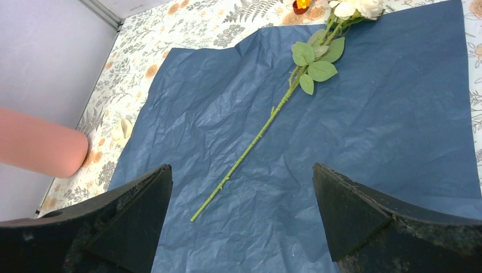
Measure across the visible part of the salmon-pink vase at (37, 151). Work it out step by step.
Physical size ≈ 11.5 cm
Edges: (32, 171), (46, 120)
Size in pixels = √((46 - 32)² + (171 - 120)²) = 53 px
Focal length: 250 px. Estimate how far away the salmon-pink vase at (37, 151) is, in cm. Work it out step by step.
Depth = focal length · physical size / size in pixels = 250 · 11.5 / 53 = 54.2 cm
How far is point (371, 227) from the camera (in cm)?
8.1
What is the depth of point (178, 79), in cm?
51.3
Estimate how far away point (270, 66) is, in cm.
41.6
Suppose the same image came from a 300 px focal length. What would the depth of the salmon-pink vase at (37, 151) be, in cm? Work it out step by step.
Depth = focal length · physical size / size in pixels = 300 · 11.5 / 53 = 65.1 cm
